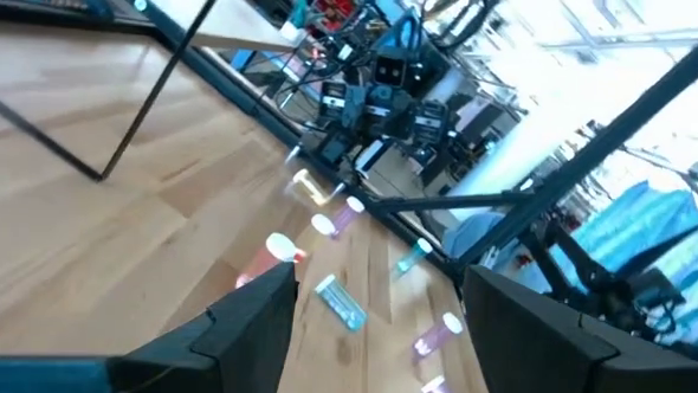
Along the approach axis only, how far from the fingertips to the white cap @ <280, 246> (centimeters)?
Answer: ~19.7 cm
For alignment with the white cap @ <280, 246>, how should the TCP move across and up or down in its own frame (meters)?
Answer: 0.071 m left, then 0.079 m down
